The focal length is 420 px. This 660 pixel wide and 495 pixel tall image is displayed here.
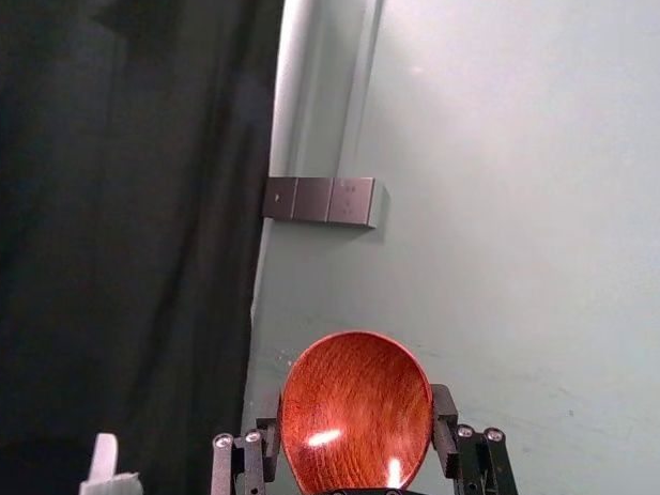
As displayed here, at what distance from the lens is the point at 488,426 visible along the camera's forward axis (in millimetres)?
634

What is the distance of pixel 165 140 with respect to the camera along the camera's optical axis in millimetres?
797

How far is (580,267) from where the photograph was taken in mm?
586

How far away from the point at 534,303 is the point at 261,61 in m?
0.716

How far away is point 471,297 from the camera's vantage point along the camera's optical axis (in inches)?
26.32

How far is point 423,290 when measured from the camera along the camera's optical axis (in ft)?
2.348

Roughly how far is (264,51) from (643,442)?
93.1cm

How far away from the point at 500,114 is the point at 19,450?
973mm

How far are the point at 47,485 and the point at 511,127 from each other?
1.004 metres

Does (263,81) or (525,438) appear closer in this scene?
(525,438)

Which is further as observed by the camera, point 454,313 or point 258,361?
point 258,361

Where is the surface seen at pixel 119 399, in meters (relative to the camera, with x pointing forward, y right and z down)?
(0.804, -0.407, 0.294)

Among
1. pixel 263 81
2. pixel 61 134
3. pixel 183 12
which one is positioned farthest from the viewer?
pixel 263 81

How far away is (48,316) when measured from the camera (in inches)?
28.18

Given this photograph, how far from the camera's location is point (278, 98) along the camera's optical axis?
0.922 metres

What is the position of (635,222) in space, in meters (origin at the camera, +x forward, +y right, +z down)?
(0.554, 0.403, -0.033)

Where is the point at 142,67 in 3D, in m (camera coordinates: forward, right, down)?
(0.760, -0.342, -0.329)

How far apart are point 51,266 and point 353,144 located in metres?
0.582

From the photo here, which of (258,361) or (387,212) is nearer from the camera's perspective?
(387,212)

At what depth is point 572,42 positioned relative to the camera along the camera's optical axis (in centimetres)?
61.6

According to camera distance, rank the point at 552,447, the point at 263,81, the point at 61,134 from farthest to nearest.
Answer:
the point at 263,81 > the point at 61,134 > the point at 552,447

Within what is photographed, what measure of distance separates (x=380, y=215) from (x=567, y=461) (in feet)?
1.530

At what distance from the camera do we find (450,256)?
694 mm
